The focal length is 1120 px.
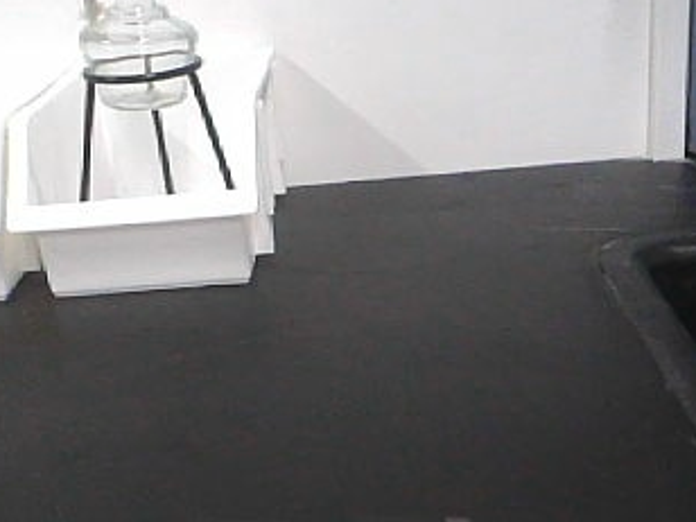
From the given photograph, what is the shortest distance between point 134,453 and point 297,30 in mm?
438

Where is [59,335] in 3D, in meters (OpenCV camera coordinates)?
(-0.169, 0.044, 0.651)

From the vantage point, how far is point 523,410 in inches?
20.65

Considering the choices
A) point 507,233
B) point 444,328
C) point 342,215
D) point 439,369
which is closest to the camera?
point 439,369

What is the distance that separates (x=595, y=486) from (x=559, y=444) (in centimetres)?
3.8

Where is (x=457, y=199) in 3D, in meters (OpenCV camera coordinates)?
(0.081, -0.045, 0.827)

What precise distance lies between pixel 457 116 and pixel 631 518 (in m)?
0.50

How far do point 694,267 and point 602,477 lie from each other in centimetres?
25.4

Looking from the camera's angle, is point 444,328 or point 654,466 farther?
point 444,328

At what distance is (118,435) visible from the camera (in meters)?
0.53

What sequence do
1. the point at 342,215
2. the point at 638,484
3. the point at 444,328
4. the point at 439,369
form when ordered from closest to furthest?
the point at 638,484 < the point at 439,369 < the point at 444,328 < the point at 342,215

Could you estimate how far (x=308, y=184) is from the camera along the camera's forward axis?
2.956ft

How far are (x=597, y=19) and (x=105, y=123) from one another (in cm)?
37.6

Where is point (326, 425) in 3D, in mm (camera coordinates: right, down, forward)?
(-10, 78, 526)

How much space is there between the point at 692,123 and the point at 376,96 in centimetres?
24.0

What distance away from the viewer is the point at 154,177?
0.83m

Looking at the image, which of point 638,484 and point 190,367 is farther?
point 190,367

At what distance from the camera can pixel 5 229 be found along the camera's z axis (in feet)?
2.21

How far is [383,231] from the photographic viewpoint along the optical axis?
2.549 feet

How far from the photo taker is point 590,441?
492 mm

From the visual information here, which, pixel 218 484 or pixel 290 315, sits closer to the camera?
pixel 218 484

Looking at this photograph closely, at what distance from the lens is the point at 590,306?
0.63 m

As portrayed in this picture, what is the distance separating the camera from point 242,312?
660mm
